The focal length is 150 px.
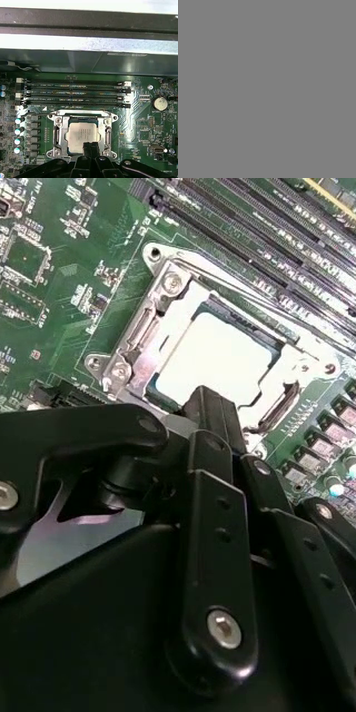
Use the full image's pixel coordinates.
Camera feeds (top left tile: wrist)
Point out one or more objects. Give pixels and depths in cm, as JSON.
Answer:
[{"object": "socket", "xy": [58, 135], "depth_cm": 20.8}, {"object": "coin battery", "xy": [159, 103], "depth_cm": 22.1}, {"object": "cpu", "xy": [81, 134], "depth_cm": 20.9}]

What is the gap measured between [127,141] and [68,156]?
0.295ft

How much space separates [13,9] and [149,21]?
63 mm

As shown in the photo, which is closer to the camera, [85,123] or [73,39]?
[73,39]

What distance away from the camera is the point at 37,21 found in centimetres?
6.5

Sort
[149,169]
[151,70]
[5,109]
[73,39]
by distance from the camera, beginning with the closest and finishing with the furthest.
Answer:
[73,39] < [149,169] < [151,70] < [5,109]

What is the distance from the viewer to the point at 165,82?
22.9cm

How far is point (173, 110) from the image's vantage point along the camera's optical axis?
229mm

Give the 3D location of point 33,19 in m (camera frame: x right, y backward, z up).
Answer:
(-0.025, -0.065, 0.032)

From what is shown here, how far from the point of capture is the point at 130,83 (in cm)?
20.6

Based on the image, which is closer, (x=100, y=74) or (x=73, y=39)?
(x=73, y=39)

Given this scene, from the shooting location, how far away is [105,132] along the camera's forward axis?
0.700 ft

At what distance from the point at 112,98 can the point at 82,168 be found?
0.136 m

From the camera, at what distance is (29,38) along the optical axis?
6.6 cm

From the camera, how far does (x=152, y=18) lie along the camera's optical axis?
7.0cm

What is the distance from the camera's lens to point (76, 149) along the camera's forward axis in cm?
20.7

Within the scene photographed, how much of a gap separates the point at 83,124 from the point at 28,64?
0.360ft

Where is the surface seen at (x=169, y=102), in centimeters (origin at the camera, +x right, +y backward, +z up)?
(12.3, -22.9, -2.1)
